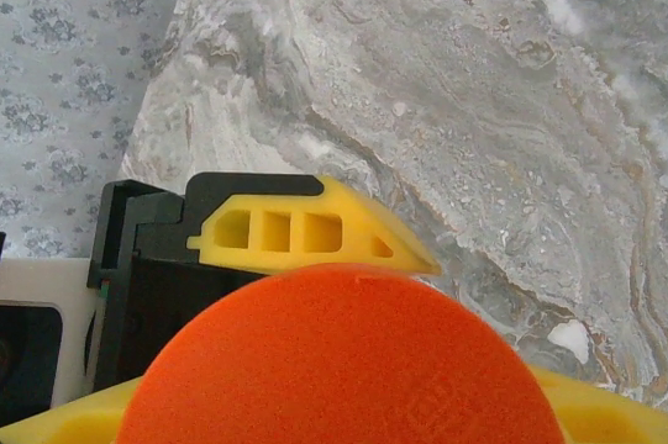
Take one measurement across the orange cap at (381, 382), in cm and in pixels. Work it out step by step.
Physical span ≈ 4.6 cm
Edges: (142, 382), (535, 382)
Span in the image = 535 − 142 = 393 px
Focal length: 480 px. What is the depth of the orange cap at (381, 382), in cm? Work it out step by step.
Depth = focal length × physical span / span in the image = 480 × 4.6 / 393 = 5.6 cm
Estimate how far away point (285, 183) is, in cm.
13.0
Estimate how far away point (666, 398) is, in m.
0.221
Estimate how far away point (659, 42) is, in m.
0.238
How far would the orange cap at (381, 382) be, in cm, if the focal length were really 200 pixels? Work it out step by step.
Depth = focal length × physical span / span in the image = 200 × 4.6 / 393 = 2.3 cm
